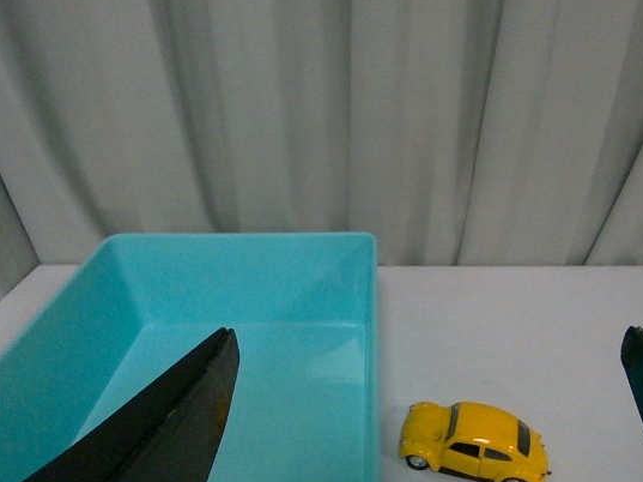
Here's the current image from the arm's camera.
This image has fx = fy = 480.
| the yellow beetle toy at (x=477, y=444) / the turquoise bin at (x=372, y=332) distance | 10.6cm |
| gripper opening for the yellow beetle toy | 5.2cm |
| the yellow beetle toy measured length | 10.5cm |
